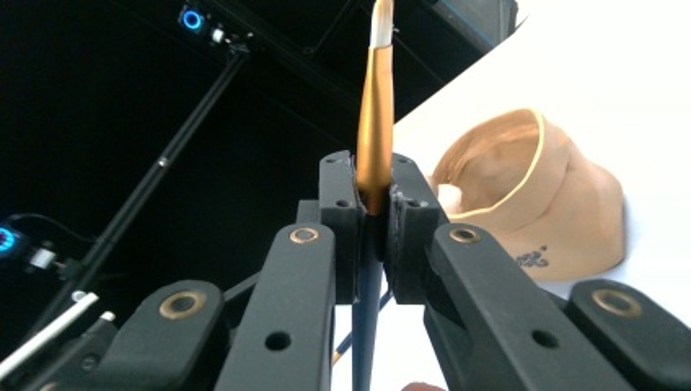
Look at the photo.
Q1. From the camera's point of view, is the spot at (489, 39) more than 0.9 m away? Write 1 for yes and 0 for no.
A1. 1

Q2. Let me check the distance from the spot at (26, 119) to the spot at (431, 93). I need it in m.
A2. The distance is about 1.36 m.

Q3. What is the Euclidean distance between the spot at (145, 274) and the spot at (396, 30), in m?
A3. Around 1.23 m.

